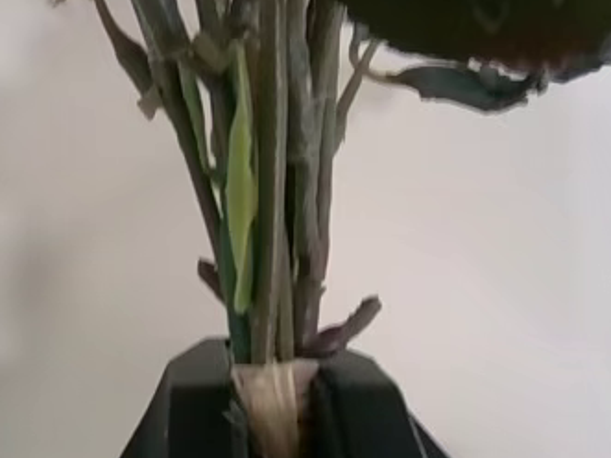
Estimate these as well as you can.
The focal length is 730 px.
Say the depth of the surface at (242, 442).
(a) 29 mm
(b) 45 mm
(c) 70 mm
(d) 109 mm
c
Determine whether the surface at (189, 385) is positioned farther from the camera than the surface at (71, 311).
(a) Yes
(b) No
b
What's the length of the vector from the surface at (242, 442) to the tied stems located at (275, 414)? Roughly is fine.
9 mm
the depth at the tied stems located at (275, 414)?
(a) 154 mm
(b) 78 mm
b
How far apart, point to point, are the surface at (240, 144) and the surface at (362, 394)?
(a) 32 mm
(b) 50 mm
a
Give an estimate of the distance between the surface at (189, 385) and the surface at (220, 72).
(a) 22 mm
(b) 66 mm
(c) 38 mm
c
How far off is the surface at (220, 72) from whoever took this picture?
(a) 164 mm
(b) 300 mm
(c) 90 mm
c
